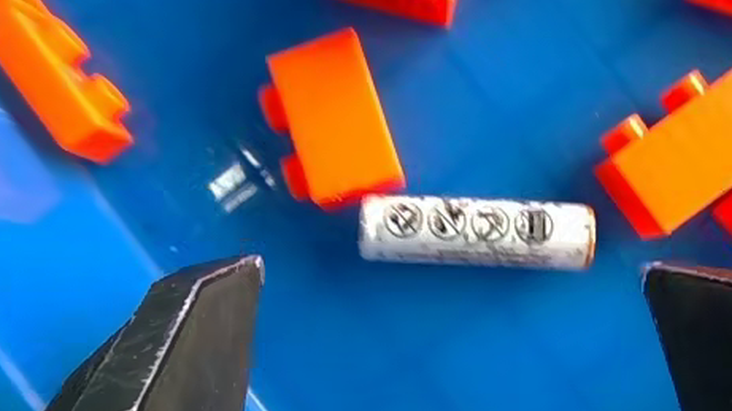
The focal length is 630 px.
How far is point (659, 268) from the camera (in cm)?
10.1
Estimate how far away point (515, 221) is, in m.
0.14
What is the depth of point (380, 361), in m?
0.16
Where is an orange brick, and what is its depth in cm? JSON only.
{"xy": [331, 119], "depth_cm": 14.7}
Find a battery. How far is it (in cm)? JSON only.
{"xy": [477, 234], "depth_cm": 14.5}
